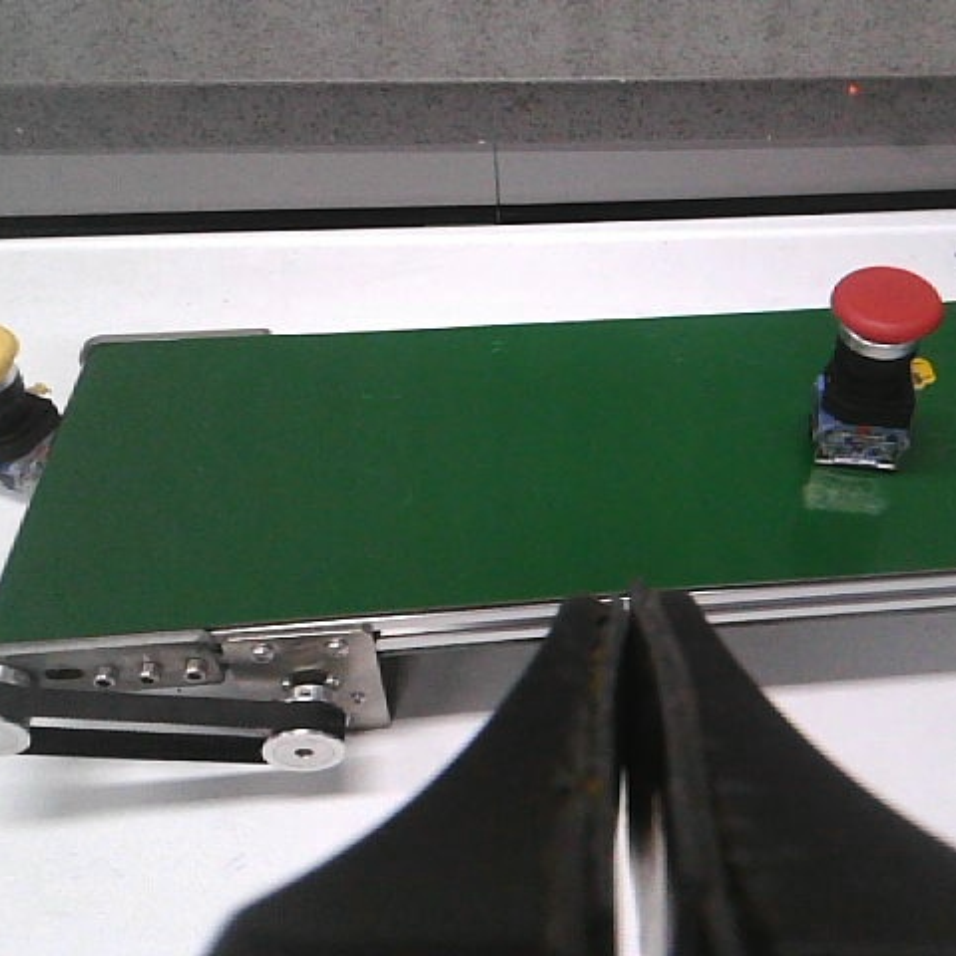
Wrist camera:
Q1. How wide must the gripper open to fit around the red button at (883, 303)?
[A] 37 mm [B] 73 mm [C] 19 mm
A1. A

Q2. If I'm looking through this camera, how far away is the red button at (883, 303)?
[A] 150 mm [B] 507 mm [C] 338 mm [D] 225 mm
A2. C

